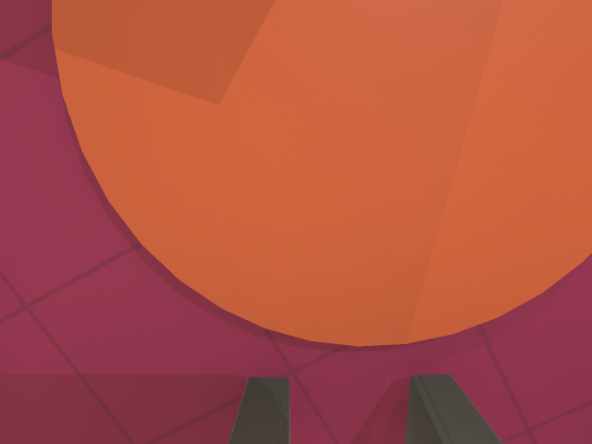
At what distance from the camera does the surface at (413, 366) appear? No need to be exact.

73 millimetres or so.

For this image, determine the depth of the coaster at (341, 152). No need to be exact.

Maybe 59 millimetres.

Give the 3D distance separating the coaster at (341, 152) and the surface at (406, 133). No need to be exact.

10 millimetres or so.

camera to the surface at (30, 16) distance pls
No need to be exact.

57 millimetres or so.

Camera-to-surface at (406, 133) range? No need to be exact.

I'd say 59 millimetres.

